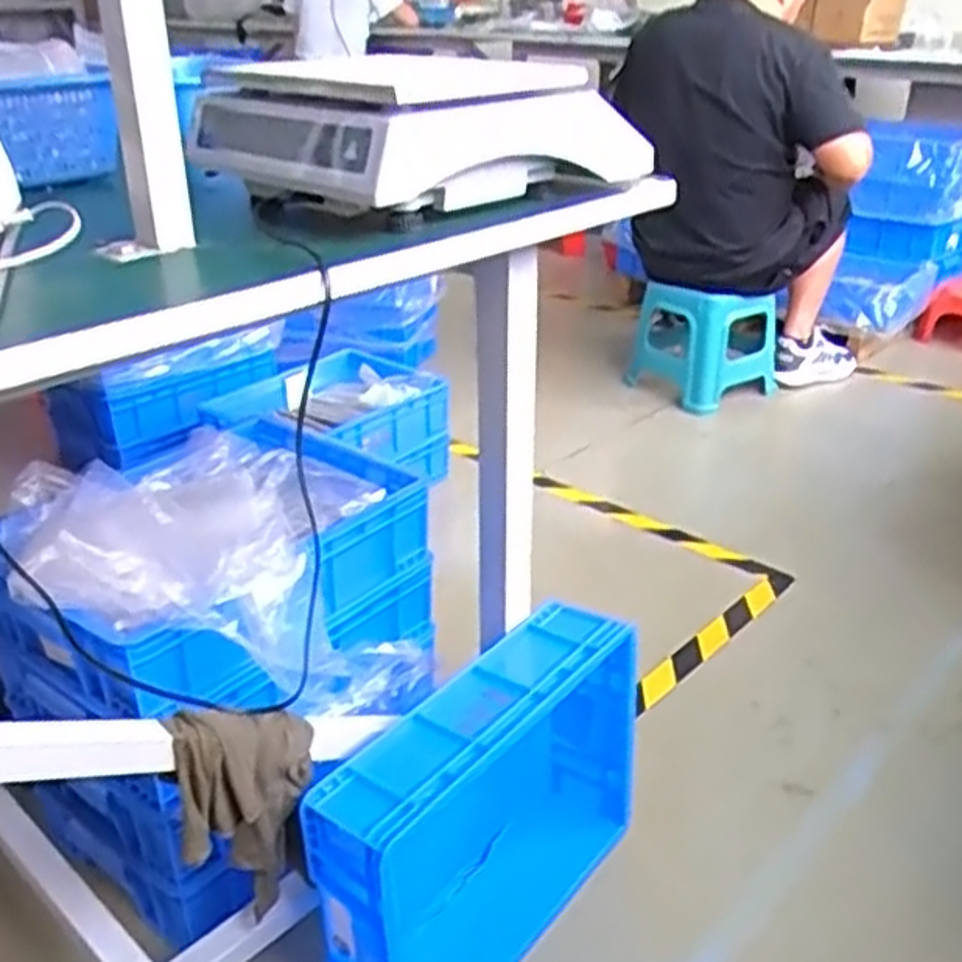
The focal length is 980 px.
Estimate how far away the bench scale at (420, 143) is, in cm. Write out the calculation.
Edge pixels: (187, 155), (647, 140)
Real size ≈ 39.7 cm
Size in pixels = √((647 − 187)² + (155 − 140)²) = 460 px
Depth = focal length × real size ÷ size in pixels = 980 × 39.7 ÷ 460 = 84.6 cm
